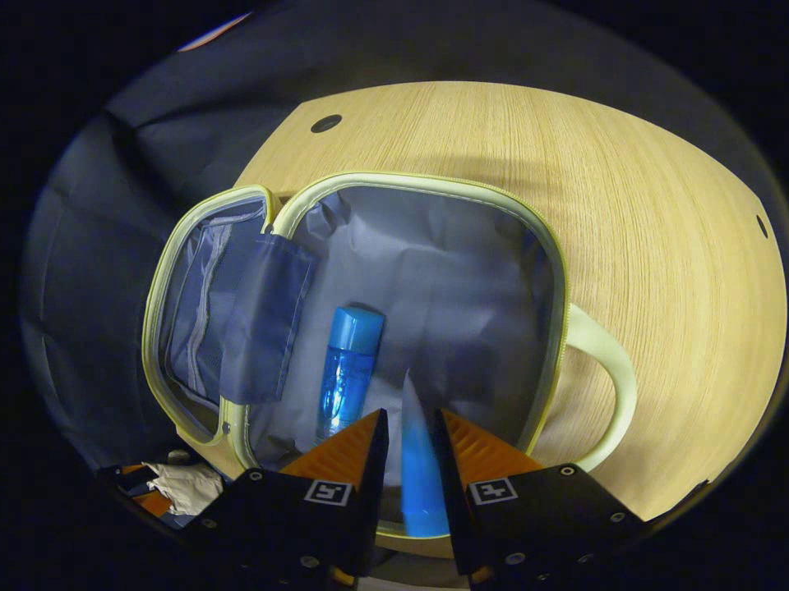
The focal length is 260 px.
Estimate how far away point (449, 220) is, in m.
0.18
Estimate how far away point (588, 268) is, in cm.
17.7
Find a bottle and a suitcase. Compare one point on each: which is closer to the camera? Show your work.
Bottle: pixel (345, 369), depth ≈ 18.1 cm
Suitcase: pixel (452, 184), depth ≈ 15.3 cm
Comparison: 15.3 < 18.1
Closer: suitcase
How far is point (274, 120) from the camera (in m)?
0.39
